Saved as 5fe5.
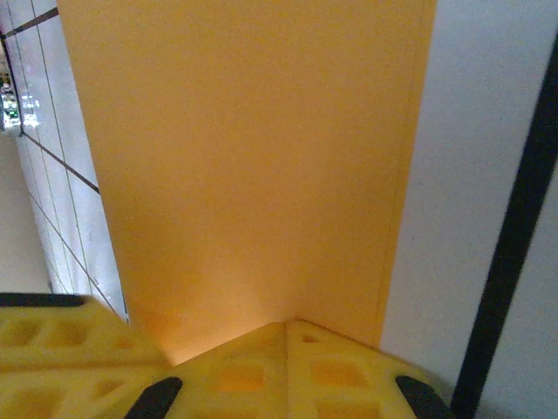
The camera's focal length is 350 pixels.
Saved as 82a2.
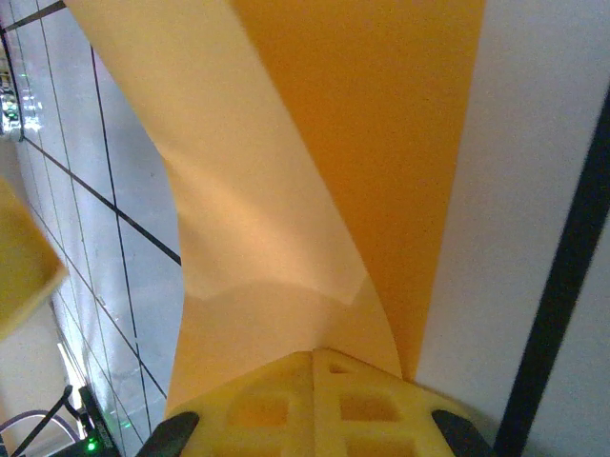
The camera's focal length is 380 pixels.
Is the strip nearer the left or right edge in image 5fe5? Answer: Right
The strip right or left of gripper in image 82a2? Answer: Right
